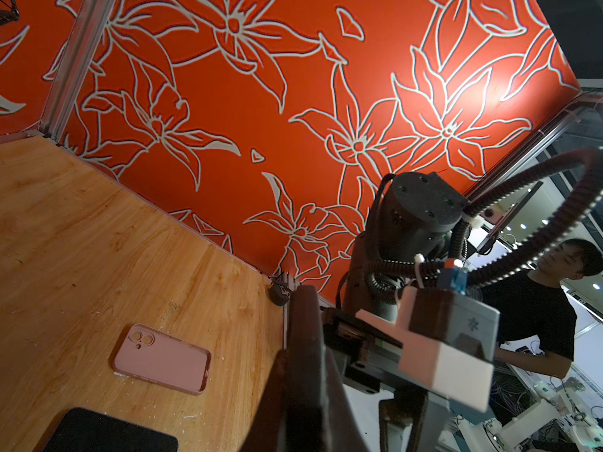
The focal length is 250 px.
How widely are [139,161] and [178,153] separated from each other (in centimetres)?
11.1

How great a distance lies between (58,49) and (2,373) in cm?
58.7

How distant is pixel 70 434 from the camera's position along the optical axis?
0.296 meters

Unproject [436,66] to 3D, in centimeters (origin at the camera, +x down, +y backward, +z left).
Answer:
(-36.6, -61.7, -32.8)

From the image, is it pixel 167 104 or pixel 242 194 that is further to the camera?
pixel 242 194

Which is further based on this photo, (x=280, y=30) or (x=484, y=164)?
(x=484, y=164)

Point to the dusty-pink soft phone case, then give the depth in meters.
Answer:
(161, 361), 0.421 meters

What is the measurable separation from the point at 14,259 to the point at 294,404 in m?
0.533

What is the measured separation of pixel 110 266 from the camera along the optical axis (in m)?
0.471

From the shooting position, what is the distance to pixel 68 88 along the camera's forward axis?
0.578 m

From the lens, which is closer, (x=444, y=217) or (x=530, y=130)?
(x=444, y=217)

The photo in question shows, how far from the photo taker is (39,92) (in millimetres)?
538

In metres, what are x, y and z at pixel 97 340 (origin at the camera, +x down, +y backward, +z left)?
(0.162, -0.382, 0.309)

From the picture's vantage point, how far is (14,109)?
1.676 ft

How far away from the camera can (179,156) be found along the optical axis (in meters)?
0.680

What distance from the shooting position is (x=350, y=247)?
33.60 inches

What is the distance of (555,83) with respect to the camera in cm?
65.1

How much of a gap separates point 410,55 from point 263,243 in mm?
624
